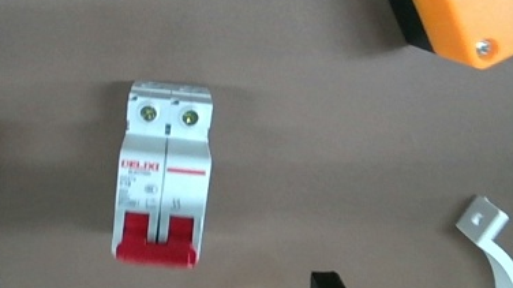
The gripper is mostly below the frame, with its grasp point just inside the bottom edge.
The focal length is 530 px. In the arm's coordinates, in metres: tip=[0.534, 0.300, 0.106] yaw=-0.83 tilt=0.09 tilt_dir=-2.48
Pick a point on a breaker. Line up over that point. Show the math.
Breaker: at (164, 171)
Spot straight below the gripper: (162, 220)
Error right in the picture: about 0.002 m
Error up in the picture: about 0.020 m
Picture right, in the arm's axes = (cos(yaw), sin(yaw)) = (cos(-0.83), sin(-0.83)) = (0.675, -0.738)
Picture up, in the arm's axes = (-sin(yaw), cos(yaw)) = (0.738, 0.675)
Move = error right * picture right + error up * picture up = 0.002 * (0.675, -0.738) + 0.020 * (0.738, 0.675) = (0.016, 0.012) m
Target = tip + move = (0.534, 0.300) + (0.016, 0.012) = (0.550, 0.312) m
Distance to move = sqrt(0.016^2 + 0.012^2) = 0.02000 m
Lined up to begin with (within 0.02 m)? 0.02000 >= 0.02, so no
